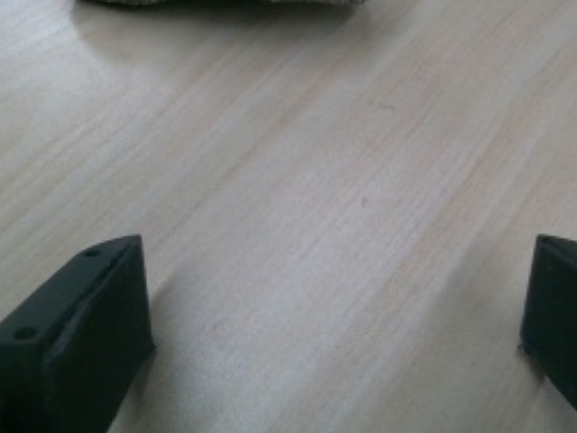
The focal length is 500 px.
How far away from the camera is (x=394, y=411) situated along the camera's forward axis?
0.097 metres

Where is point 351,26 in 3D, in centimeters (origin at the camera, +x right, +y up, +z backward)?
(1.9, 5.8, -15.4)

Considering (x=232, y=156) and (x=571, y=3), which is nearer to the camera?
(x=232, y=156)

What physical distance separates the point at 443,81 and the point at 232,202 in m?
0.071

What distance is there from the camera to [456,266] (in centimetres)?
11.4

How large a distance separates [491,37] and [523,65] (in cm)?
1.4

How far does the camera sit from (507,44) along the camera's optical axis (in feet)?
0.493

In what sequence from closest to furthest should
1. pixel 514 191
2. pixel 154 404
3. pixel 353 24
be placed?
pixel 154 404 → pixel 514 191 → pixel 353 24

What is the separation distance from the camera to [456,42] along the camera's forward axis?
0.494 feet

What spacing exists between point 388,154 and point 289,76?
3.7 centimetres

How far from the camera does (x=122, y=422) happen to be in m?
0.096

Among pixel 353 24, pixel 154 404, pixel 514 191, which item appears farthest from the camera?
pixel 353 24

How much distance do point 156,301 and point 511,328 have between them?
0.254ft

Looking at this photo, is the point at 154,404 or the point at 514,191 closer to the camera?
the point at 154,404

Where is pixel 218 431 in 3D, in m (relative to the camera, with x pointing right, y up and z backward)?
(-0.014, -0.042, -0.095)

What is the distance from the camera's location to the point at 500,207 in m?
0.122

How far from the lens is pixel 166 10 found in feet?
0.513

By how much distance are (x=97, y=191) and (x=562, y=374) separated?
0.348 feet

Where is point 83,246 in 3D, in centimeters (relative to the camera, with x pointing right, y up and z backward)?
(-4.8, -0.7, -11.5)

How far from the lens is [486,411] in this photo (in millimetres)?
97

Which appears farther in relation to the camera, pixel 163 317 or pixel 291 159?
pixel 291 159

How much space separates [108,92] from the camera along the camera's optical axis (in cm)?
13.9

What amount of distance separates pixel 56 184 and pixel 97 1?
6.9 cm
